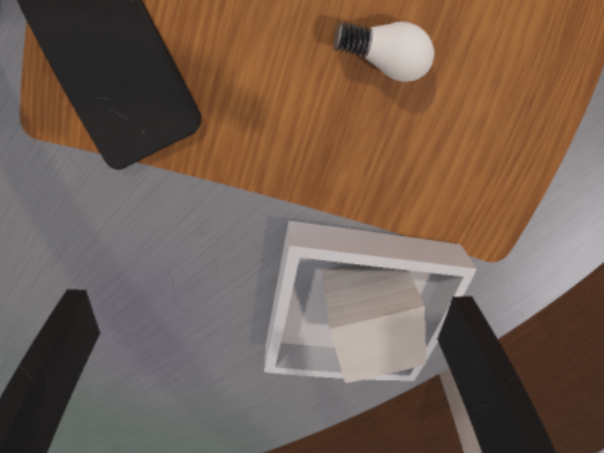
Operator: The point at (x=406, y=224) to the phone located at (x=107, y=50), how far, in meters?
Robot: Around 0.220 m
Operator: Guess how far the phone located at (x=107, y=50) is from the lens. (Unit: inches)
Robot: Around 7.0 in
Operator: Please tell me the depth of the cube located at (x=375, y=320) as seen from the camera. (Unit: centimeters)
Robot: Around 21.7 cm
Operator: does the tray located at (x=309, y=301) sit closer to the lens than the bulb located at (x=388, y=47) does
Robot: No
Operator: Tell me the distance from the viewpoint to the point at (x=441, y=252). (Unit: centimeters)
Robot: Around 25.1 cm
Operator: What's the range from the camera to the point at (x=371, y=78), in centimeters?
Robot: Around 20.6 cm
